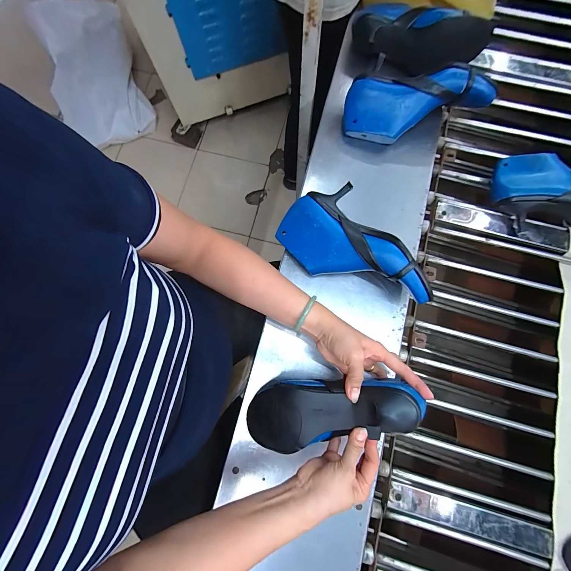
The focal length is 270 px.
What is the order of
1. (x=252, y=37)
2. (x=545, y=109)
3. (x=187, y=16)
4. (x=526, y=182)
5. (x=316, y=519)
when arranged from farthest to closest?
1. (x=252, y=37)
2. (x=187, y=16)
3. (x=545, y=109)
4. (x=526, y=182)
5. (x=316, y=519)

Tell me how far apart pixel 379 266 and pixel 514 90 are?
0.607m

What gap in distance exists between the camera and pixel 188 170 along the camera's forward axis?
142.4cm

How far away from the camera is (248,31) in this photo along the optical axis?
1.065 m

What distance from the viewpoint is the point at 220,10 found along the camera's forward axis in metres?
0.970

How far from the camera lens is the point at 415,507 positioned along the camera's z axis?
1.509 feet

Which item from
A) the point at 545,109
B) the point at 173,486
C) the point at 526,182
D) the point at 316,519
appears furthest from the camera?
the point at 545,109

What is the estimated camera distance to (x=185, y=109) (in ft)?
4.040

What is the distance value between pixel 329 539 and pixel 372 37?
36.25 inches

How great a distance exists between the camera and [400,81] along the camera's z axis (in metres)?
0.507

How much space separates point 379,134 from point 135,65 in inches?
65.43

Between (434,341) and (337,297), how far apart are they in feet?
1.394

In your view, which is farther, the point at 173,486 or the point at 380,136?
the point at 380,136

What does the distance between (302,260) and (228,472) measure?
370 millimetres

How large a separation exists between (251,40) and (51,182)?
4.313 feet

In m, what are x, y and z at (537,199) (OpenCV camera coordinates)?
(0.479, -0.164, 0.516)

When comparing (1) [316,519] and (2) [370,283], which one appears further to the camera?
(2) [370,283]

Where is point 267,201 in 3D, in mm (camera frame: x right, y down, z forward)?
(-89, -426, 1375)

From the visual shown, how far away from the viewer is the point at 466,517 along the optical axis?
0.454 m

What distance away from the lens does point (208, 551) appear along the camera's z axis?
29.4 centimetres

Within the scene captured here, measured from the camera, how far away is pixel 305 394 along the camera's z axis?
14.35 inches

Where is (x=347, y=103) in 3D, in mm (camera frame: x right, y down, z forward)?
(117, -346, 517)

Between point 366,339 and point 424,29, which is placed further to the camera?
point 424,29
